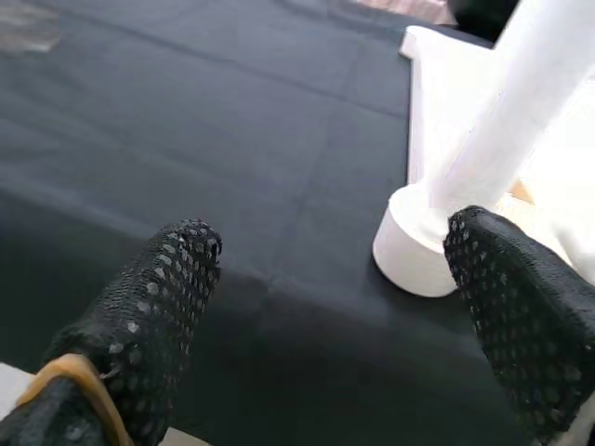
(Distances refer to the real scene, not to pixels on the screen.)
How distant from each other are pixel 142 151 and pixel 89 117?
2.17 inches

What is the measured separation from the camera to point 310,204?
25.0 cm

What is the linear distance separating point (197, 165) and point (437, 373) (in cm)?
19.3

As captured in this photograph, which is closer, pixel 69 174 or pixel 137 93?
pixel 69 174

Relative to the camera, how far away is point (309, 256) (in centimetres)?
21.6

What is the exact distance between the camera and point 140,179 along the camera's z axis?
0.233 meters

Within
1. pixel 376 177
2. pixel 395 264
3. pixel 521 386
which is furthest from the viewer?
pixel 376 177

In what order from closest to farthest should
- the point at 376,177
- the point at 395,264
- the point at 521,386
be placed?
the point at 521,386 → the point at 395,264 → the point at 376,177

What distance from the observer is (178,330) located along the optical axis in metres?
0.071

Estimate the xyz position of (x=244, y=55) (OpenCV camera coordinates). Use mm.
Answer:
(-62, -181, 413)

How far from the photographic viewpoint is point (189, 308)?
78mm

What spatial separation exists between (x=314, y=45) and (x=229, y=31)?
4.47 inches

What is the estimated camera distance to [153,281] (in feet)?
0.222

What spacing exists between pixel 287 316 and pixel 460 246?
118mm

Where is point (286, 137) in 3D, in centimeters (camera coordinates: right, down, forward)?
(-1.1, -6.5, 30.3)

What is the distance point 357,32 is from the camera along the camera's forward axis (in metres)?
0.594

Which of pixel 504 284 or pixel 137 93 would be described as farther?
pixel 137 93

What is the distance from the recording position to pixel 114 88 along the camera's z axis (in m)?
0.302

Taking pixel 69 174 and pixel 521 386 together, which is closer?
pixel 521 386

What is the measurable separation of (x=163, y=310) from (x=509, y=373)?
0.217 feet

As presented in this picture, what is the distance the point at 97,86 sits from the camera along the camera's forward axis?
0.298 m

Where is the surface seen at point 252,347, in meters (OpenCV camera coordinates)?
(-0.025, 0.067, 0.191)

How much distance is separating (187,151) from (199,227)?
0.602 feet
